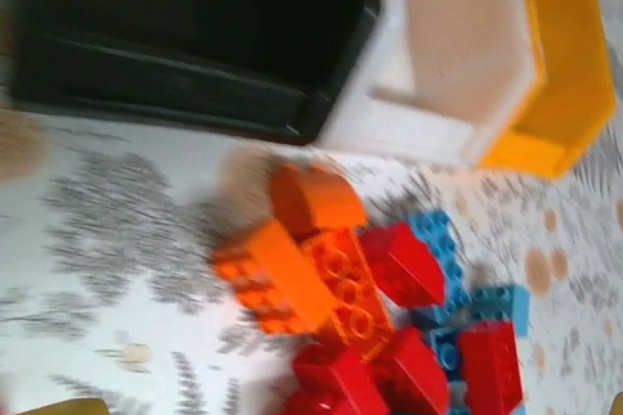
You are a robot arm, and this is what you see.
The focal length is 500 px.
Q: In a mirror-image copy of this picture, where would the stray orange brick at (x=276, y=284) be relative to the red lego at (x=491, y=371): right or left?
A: right
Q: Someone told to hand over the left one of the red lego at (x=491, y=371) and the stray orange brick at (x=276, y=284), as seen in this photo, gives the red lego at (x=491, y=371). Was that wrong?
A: yes
